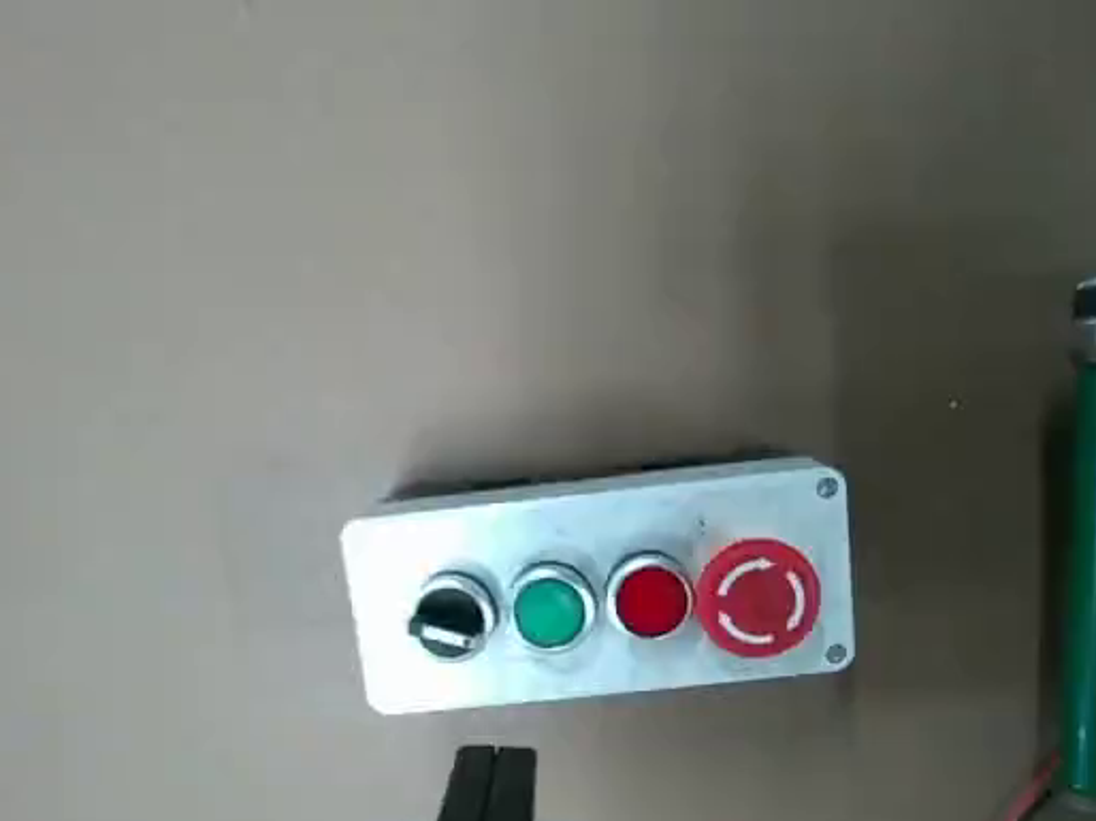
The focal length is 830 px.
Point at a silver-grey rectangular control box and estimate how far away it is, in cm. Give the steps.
Position in the image: (598, 587)
Edges: (352, 613), (850, 558)
Size in the image = √((850 − 352)² + (613 − 558)²) = 501 px
Actual size ≈ 16.9 cm
Distance = focal length × actual size ÷ size in the image = 830 × 16.9 ÷ 501 = 28.0 cm
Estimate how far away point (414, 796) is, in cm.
37.0
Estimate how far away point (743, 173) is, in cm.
31.6
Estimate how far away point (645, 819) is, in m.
0.367
